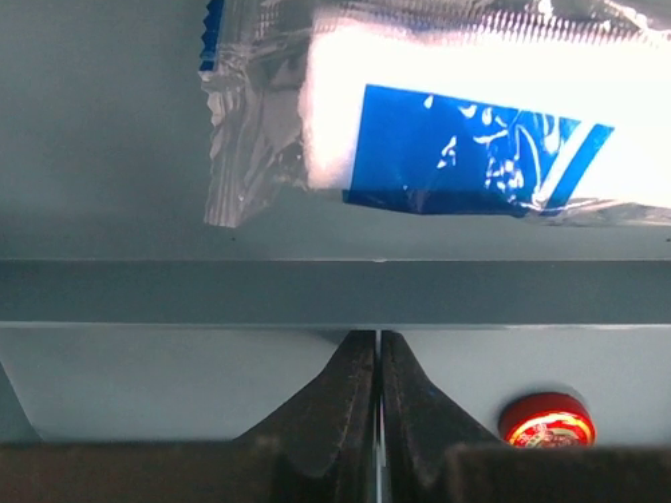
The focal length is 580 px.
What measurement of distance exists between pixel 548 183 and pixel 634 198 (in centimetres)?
1.8

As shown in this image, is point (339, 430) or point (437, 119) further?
point (437, 119)

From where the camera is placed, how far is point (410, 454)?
6.9 centimetres

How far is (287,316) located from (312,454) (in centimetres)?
5.9

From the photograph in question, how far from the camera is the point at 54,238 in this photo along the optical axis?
0.486 ft

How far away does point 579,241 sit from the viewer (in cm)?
13.7

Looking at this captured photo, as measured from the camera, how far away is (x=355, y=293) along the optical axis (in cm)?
13.3

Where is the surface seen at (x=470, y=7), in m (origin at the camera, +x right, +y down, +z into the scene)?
(0.025, -0.044, 0.105)

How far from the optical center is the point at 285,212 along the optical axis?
137 mm

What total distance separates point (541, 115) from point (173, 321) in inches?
3.50

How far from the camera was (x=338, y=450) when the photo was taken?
0.07 meters

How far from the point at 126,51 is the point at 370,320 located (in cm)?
7.5

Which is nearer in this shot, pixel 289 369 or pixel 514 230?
pixel 514 230

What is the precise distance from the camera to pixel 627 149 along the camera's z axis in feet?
0.36

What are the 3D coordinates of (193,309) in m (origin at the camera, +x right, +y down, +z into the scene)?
(-0.032, 0.013, 0.135)

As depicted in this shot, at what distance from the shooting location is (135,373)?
6.66 inches

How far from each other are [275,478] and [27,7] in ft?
0.39

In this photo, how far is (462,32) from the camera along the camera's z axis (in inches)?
3.95

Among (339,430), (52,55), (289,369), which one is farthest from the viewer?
(289,369)

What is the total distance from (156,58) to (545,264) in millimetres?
99

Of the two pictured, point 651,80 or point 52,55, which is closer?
point 651,80

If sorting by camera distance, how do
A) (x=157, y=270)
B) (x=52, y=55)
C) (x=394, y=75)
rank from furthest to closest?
(x=157, y=270) > (x=52, y=55) > (x=394, y=75)

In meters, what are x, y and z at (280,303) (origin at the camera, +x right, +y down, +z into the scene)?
(-0.012, 0.012, 0.132)
